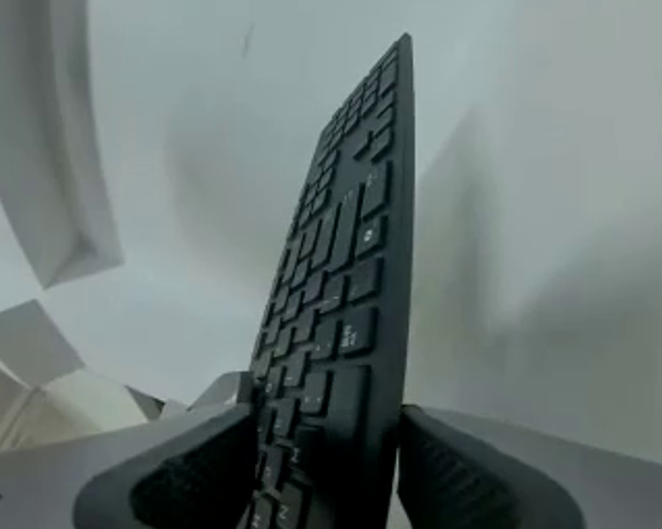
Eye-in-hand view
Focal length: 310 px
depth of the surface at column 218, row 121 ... 46.2 centimeters.
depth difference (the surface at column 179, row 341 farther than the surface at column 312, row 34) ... 30.1 centimeters.
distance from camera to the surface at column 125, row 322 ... 64.3 centimeters.
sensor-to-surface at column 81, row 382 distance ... 132.4 centimeters.
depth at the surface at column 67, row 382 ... 143.2 centimeters.
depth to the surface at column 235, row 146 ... 48.9 centimeters.
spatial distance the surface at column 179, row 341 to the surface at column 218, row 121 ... 48.2 centimeters.
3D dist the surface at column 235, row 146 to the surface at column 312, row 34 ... 21.9 centimeters.
